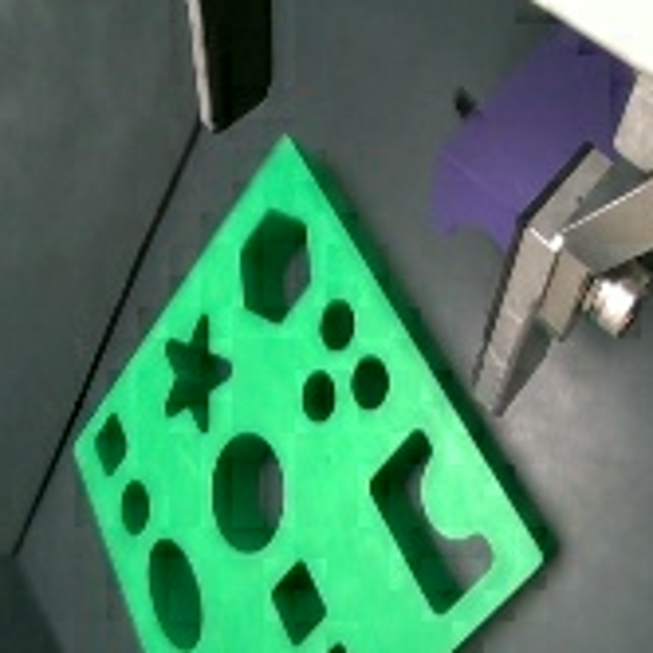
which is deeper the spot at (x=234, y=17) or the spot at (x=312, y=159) The spot at (x=312, y=159).
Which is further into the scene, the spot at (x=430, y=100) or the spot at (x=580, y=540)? The spot at (x=430, y=100).
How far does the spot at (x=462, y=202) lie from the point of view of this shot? 24.9 cm.
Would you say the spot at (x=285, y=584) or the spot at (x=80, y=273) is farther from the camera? The spot at (x=80, y=273).
